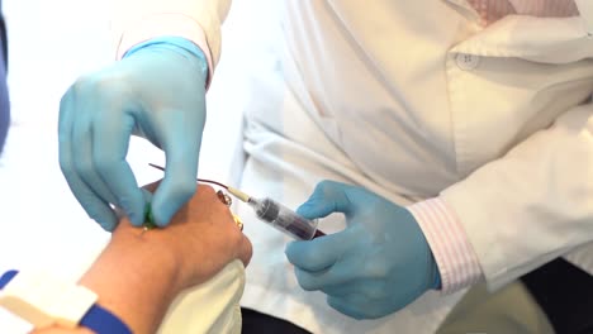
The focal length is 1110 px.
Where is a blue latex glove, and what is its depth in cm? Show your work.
Location: (134, 110)
Edge pixels: (94, 216), (178, 39)
Apparent size = √((178 - 94)² + (216 - 39)²) = 196 px
Actual size ≈ 16.0 cm
Depth = focal length × actual size / apparent size = 1110 × 16.0 / 196 = 90.6 cm
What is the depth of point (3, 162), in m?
1.148
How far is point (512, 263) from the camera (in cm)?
101.7
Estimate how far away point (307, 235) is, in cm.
101.0
